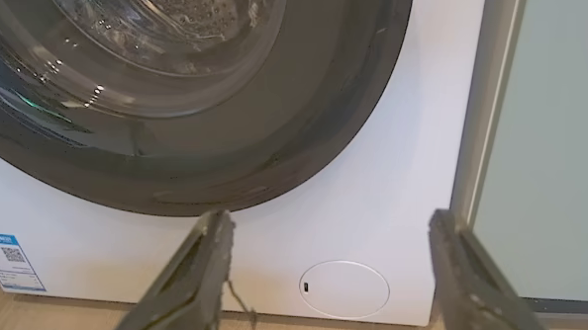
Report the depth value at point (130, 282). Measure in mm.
663 mm
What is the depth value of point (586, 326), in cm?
65.5 cm
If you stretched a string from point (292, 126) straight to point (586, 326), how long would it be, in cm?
52.8 cm
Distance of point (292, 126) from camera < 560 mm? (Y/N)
Y
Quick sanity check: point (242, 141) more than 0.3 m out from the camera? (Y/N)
Y
